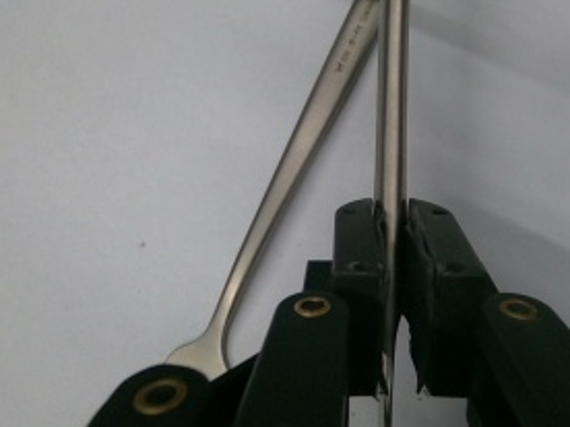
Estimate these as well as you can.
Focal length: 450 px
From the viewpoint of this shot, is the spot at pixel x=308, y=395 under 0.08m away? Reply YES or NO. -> YES.
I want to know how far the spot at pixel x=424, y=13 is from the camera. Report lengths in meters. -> ~0.142m.
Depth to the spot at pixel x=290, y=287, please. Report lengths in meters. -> ~0.136m.
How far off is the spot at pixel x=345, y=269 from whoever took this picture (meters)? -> ~0.076m.
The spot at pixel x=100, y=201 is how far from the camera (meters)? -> ~0.159m.
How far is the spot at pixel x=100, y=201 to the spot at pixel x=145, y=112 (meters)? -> ~0.034m.
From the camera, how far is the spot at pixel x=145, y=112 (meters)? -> ~0.161m.
